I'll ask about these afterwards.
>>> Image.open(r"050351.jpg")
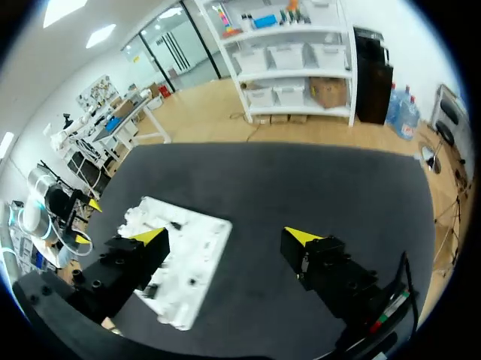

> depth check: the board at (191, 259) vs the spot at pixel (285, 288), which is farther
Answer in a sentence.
Looking at the board at (191, 259) and the spot at pixel (285, 288), the one further back is the board at (191, 259).
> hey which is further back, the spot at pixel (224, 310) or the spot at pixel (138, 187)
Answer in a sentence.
Ranking the spot at pixel (224, 310) and the spot at pixel (138, 187) by depth, the farther comes out as the spot at pixel (138, 187).
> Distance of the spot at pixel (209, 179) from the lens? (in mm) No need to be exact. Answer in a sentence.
The range from the camera to the spot at pixel (209, 179) is 388mm.
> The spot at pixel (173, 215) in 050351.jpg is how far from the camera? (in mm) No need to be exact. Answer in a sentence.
The z-distance from the camera to the spot at pixel (173, 215) in 050351.jpg is 356mm.
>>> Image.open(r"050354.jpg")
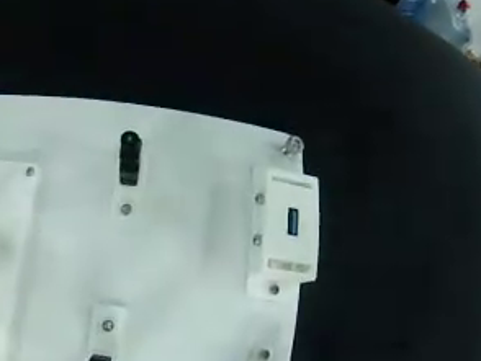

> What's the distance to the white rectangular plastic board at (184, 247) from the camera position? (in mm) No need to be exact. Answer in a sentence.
As far as I can tell, the white rectangular plastic board at (184, 247) is 159mm from the camera.
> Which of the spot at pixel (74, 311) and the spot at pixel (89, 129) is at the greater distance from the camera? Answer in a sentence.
Given the spot at pixel (74, 311) and the spot at pixel (89, 129), the farther one from the lens is the spot at pixel (89, 129).
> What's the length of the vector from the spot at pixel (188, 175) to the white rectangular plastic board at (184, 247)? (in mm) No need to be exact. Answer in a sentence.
distance from the spot at pixel (188, 175) to the white rectangular plastic board at (184, 247) is roughly 37mm
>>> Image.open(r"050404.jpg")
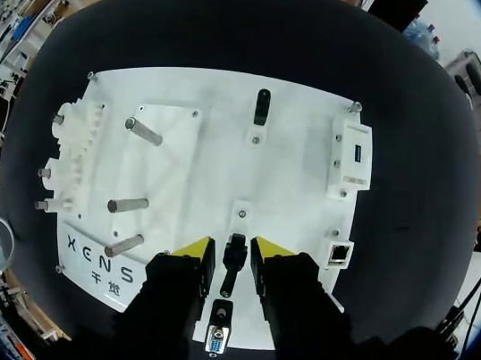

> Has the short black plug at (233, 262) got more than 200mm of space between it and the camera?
No
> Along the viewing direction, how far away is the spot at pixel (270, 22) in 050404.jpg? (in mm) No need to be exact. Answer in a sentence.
The spot at pixel (270, 22) in 050404.jpg appears at a camera distance of 153mm.
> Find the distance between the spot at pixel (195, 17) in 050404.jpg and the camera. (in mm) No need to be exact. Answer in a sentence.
The spot at pixel (195, 17) in 050404.jpg sits 155mm from the camera.
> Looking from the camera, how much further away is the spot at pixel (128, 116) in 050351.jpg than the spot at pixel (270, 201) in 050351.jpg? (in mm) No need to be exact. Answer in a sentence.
The depth gap between the spot at pixel (270, 201) in 050351.jpg and the farther spot at pixel (128, 116) in 050351.jpg is 1054mm.
